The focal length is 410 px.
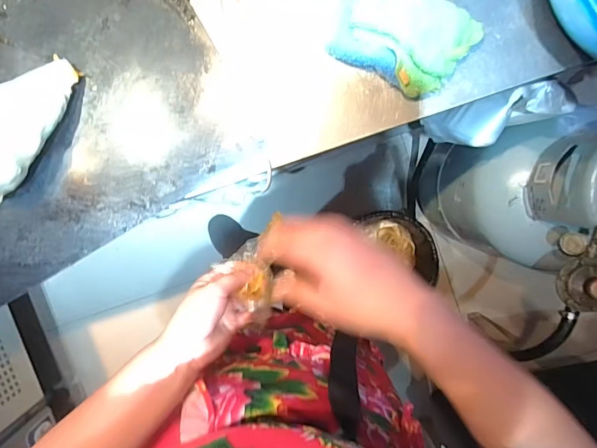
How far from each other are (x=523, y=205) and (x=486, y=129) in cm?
19.0

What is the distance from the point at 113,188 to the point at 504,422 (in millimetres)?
426

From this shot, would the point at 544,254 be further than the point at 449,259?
No

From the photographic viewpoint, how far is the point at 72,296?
1.294 meters

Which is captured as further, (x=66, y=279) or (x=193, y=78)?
(x=66, y=279)

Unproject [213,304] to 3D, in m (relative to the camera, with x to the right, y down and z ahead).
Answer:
(-0.086, 0.081, 0.415)

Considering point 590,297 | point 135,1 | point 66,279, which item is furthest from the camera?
point 66,279

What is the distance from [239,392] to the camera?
41.3cm

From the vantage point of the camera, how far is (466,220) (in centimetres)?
85.8

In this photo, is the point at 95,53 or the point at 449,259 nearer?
the point at 95,53

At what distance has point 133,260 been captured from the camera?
135.5 centimetres

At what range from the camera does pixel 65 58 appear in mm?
430

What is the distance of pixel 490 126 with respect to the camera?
632 mm

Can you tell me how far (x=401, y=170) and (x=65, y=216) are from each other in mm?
1011

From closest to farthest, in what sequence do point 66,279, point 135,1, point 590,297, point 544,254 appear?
point 135,1, point 590,297, point 544,254, point 66,279

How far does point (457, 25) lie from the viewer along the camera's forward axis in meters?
0.443

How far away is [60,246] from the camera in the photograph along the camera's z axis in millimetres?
451

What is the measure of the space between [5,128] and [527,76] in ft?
1.804

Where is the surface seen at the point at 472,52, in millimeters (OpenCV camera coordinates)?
(191, -189, 459)

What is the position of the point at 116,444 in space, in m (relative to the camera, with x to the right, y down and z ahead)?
(-0.154, 0.186, 0.347)

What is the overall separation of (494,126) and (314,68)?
1.046ft

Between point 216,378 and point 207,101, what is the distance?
0.300 metres

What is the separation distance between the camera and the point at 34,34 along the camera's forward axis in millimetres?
435
